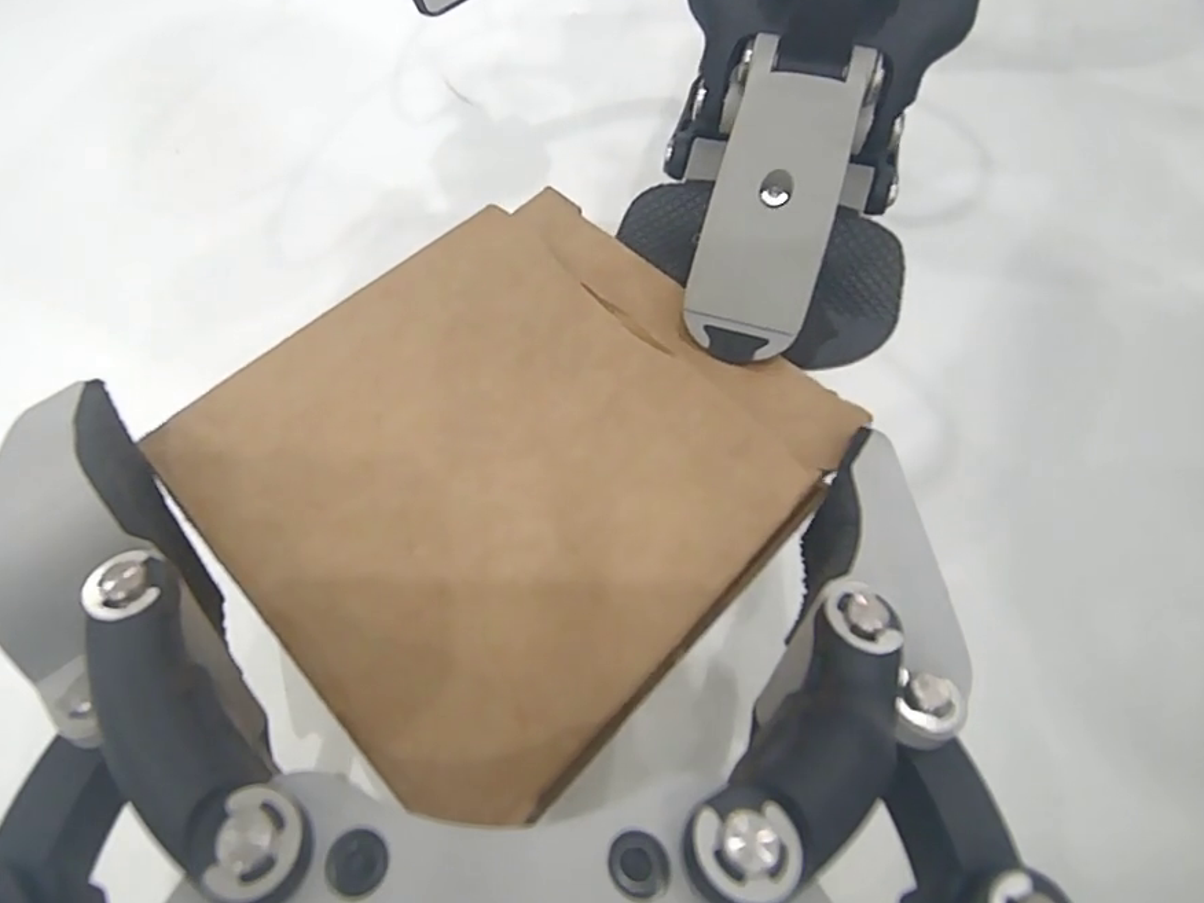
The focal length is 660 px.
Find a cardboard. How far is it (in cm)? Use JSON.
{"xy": [488, 492], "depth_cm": 10.4}
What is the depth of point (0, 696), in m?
0.165
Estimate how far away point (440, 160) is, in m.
0.251
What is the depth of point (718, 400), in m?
0.113
